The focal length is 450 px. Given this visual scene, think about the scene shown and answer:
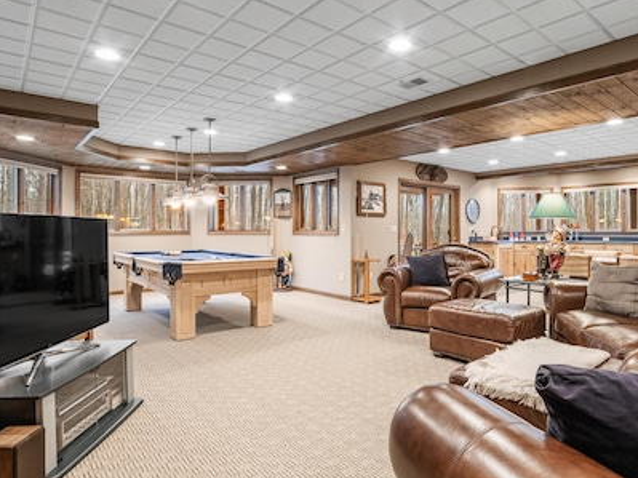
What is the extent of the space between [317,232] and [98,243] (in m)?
5.36

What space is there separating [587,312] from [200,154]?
20.3ft

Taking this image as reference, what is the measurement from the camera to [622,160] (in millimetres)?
7458

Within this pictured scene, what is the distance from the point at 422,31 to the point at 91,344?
2.93 meters

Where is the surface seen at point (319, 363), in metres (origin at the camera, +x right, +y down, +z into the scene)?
(0.01, 1.05, 3.79)

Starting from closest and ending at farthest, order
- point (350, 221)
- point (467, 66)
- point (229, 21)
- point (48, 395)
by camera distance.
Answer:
point (48, 395), point (229, 21), point (467, 66), point (350, 221)

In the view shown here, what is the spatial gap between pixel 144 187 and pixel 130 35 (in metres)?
5.66

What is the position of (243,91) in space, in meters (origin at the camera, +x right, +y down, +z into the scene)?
(-0.71, -1.43, 4.50)

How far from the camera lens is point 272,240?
9032 mm

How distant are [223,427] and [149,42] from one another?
273 centimetres

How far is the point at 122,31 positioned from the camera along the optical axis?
3.26m

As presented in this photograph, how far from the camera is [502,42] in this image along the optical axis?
3.21 meters

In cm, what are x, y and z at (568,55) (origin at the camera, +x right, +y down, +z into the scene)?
(195, -143, 338)

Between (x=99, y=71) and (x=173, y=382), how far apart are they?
2681 millimetres

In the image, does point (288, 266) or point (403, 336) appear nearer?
point (403, 336)

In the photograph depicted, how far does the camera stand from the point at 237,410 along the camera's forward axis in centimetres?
289

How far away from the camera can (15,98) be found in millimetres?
4669

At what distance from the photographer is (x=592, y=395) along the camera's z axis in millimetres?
887

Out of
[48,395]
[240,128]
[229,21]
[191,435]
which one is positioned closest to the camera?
[48,395]

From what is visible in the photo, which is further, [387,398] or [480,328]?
[480,328]

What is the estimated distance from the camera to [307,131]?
6153mm

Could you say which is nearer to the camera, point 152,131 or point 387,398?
point 387,398

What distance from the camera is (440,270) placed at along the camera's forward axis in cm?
507
